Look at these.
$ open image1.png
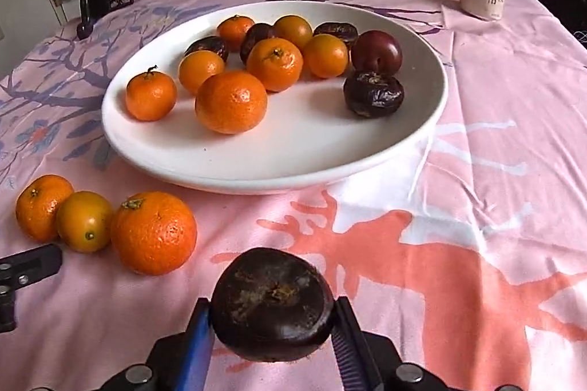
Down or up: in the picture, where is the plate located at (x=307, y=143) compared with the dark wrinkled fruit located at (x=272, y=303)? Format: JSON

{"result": "up"}

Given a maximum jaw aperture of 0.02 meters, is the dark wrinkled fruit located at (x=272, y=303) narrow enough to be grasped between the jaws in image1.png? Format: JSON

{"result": false}

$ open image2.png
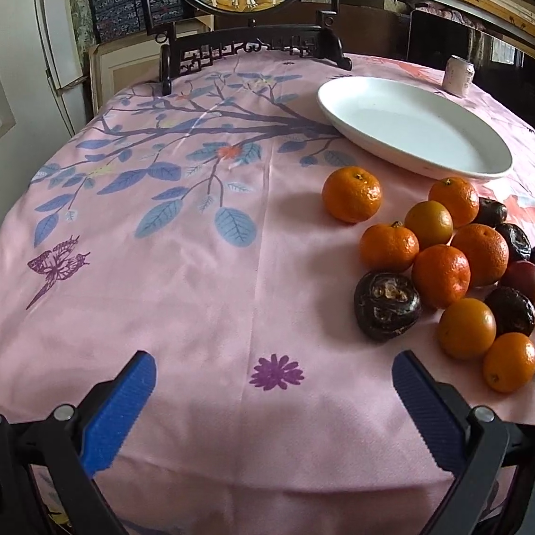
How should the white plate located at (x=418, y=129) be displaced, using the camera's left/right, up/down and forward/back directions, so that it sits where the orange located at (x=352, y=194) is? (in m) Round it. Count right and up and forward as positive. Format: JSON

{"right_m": -0.13, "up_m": -0.13, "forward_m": -0.11}

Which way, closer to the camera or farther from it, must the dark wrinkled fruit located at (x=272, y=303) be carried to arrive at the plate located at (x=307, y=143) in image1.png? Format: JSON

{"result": "farther"}

